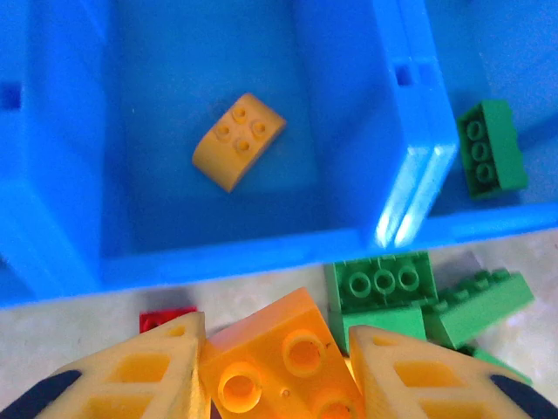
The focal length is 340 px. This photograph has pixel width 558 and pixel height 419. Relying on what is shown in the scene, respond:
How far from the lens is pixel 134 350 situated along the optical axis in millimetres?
72

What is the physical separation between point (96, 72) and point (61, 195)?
9.0 cm

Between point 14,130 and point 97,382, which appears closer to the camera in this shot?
point 97,382

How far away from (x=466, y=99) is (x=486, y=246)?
11.5 centimetres

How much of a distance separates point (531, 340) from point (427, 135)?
7.84 inches

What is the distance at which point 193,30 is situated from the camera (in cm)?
24.8

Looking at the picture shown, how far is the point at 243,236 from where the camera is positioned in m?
0.222

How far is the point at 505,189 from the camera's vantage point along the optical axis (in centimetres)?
22.2

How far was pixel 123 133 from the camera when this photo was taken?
0.219 metres

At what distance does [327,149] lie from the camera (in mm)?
219

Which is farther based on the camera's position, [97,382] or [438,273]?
[438,273]

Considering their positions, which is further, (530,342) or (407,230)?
(530,342)

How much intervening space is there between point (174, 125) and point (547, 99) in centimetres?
25.5

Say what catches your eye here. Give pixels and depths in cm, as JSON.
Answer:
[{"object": "green brick", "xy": [493, 149], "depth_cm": 22.5}, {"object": "blue tray", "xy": [217, 257], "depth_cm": 16.4}, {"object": "orange brick", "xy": [287, 371], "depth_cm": 8.0}]

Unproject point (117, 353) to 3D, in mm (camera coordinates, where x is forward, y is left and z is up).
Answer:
(71, 34, -30)

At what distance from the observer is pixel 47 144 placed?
12.2 centimetres

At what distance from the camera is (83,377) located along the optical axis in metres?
0.062

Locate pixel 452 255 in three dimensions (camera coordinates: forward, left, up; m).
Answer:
(0.242, -0.124, -0.033)
